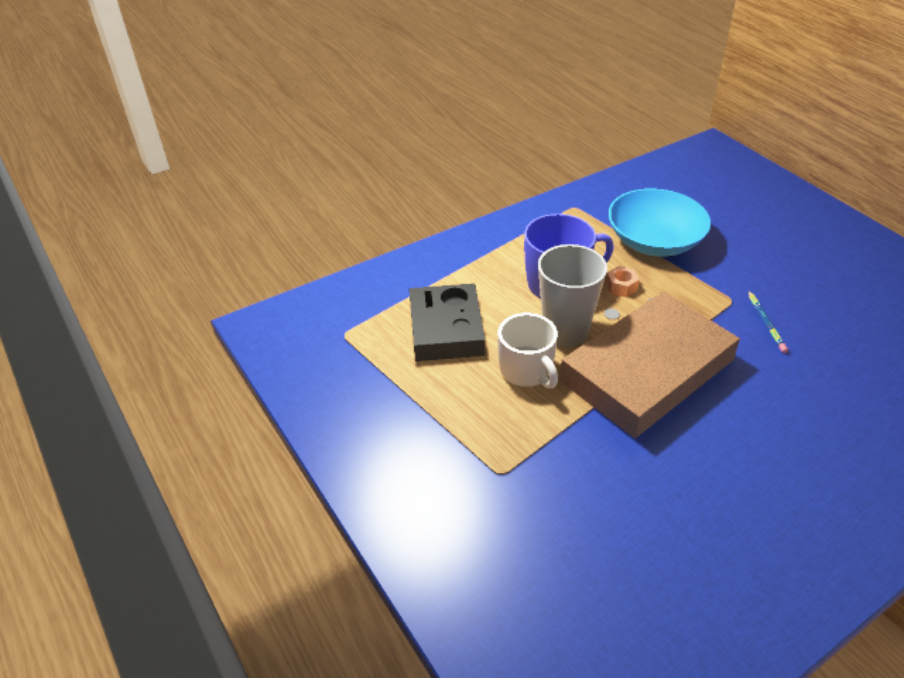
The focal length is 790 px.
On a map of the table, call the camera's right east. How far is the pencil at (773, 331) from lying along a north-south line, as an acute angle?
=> About 6 degrees.
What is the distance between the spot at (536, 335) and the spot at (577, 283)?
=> About 90 mm.
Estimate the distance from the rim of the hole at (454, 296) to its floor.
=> About 16 mm.
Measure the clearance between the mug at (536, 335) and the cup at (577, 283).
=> About 14 mm.
